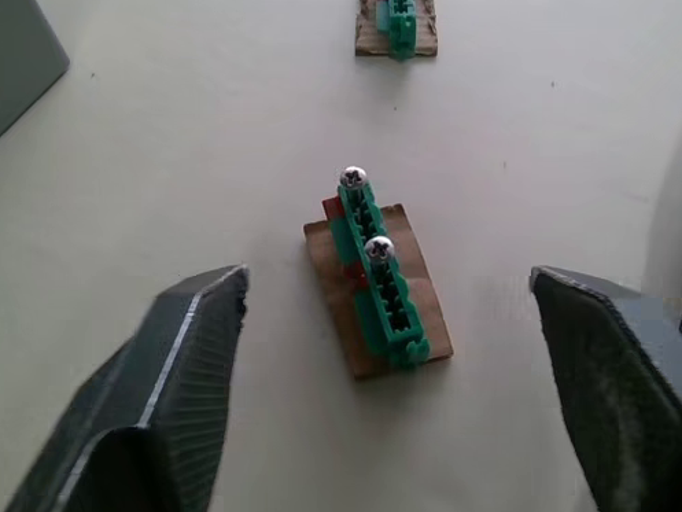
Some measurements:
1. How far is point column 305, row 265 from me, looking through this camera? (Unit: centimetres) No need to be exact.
about 13 centimetres
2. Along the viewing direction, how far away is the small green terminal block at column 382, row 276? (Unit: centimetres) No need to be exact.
about 12 centimetres
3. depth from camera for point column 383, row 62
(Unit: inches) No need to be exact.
about 7 inches
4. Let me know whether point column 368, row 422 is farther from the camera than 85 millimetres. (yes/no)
yes
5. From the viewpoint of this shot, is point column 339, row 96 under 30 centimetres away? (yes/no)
yes
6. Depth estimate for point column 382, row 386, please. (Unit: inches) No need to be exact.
about 5 inches
